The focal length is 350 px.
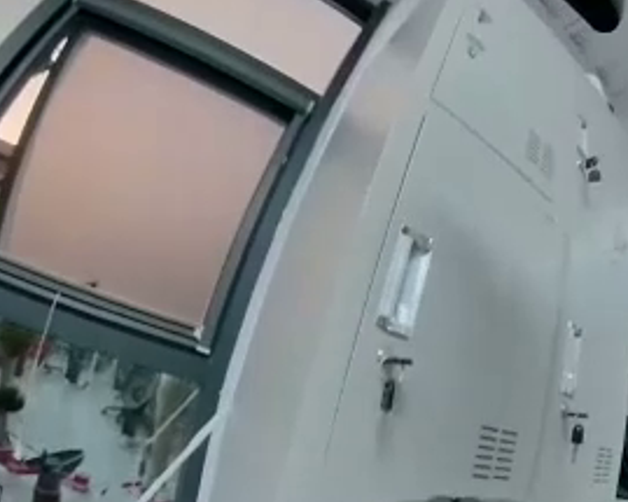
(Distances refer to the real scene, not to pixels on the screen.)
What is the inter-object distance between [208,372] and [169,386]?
247 mm

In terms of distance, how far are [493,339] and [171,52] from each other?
123.7 cm

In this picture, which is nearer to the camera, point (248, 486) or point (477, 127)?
point (248, 486)

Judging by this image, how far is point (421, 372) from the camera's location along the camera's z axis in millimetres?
310

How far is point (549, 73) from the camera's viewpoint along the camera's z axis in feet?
1.797

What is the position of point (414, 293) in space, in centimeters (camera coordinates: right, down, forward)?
(9.5, 3.9, 32.9)

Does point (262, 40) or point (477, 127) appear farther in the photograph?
point (262, 40)

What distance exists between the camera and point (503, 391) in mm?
337

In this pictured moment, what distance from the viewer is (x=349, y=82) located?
1.181 m

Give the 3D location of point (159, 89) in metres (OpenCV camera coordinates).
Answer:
(-0.497, -0.504, 1.134)

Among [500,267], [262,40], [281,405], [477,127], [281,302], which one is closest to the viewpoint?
[281,405]

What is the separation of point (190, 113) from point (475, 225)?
1039mm

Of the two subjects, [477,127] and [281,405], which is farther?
[477,127]

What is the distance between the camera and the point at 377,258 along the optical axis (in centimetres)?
32.6

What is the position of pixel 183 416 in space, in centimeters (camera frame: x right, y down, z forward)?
(-39.9, 45.1, 97.5)

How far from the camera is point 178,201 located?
1.080 meters

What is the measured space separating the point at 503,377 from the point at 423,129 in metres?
0.302

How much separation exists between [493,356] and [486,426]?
81 mm

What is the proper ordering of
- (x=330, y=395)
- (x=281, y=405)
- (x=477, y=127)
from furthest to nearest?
(x=477, y=127) > (x=281, y=405) > (x=330, y=395)

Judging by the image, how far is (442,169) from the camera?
38.3 cm

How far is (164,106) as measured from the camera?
3.704 feet

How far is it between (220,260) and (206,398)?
0.388 metres

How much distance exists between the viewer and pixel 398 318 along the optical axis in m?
0.315
